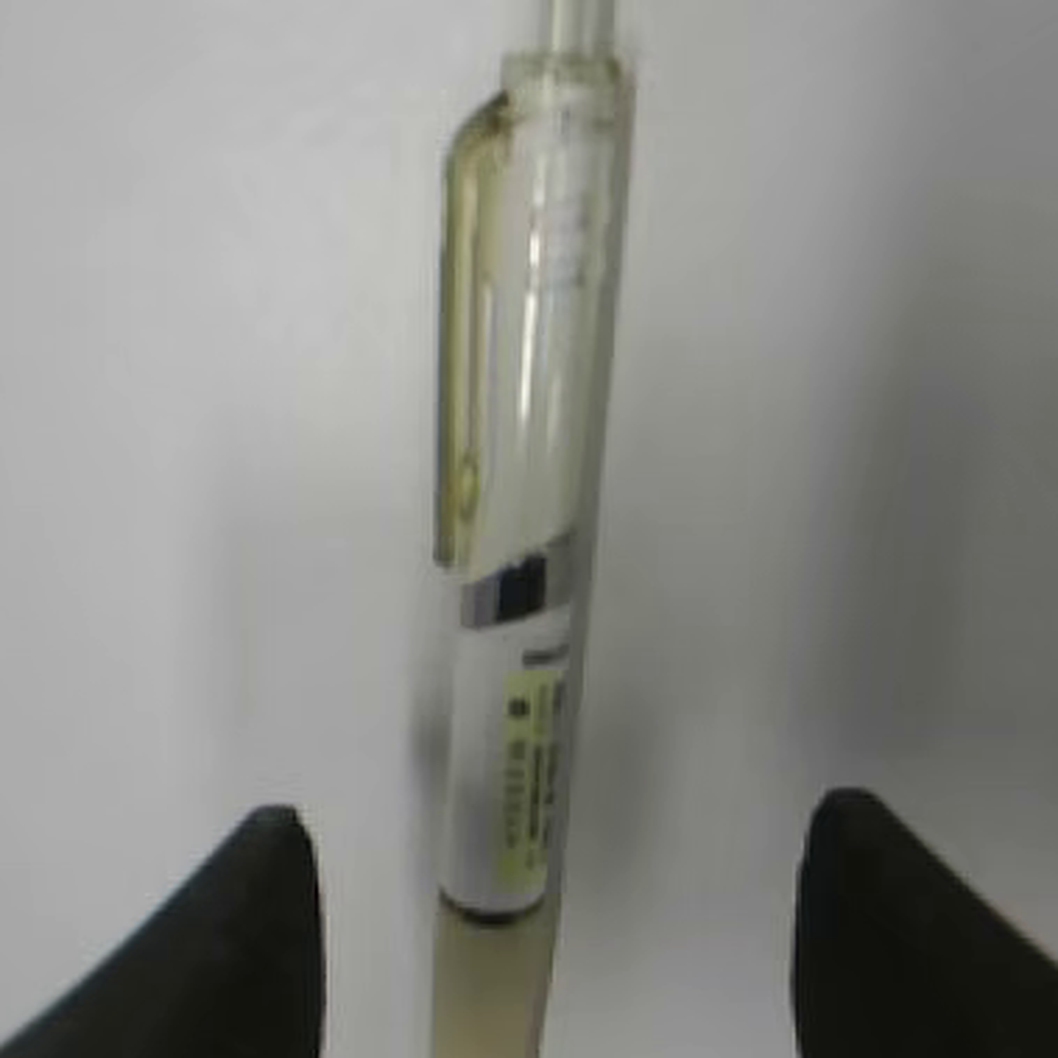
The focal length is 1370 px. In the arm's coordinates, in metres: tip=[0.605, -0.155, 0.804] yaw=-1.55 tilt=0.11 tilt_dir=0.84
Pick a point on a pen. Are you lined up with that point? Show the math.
Pen: at (509, 743)
Where the gripper would land: (574, 800)
Offset right in the picture ≈ -0.006 m
Offset up in the picture ≈ 0.006 m
Picture right, in the arm's axes = (cos(yaw), sin(yaw)) = (cos(-1.55), sin(-1.55)) = (0.021, -1.000)
Picture up, in the arm's axes = (-sin(yaw), cos(yaw)) = (1.000, 0.021)
Move = offset right × picture right + offset up × picture up = -0.006 × (0.021, -1.000) + 0.006 × (1.000, 0.021) = (0.006, 0.006) m
New position = tip + move = (0.605, -0.155) + (0.006, 0.006) = (0.611, -0.149) m
Length of the move = √(0.006² + 0.006²) = 0.008 m
Lined up (within 0.02 m)? 0.008 < 0.02, so yes
